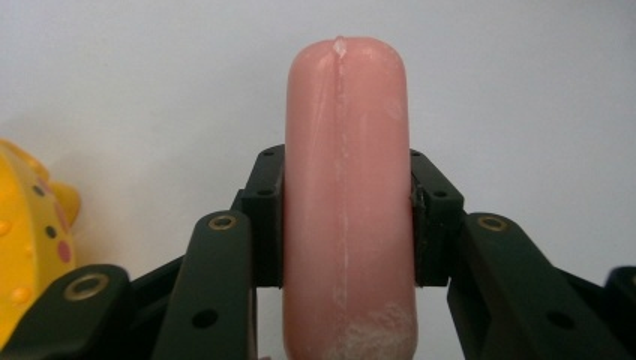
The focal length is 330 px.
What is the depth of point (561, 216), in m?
0.19
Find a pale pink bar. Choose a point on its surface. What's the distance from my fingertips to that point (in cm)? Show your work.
Where the fingertips would meet: at (332, 166), depth ≈ 10.8 cm
Pale pink bar: at (350, 273), depth ≈ 7.6 cm
Forward = object depth − fingertip depth = 7.6 − 10.8 = -3.2 cm
Right of the fingertips ≈ 0.3 cm
Down from the fingertips ≈ 2.6 cm
Distance = √(forward² + right² + down²) = √((-3.2)² + 0.3² + 2.6²) = 4.1 cm
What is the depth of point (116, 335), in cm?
5.4
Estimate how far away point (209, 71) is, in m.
0.22
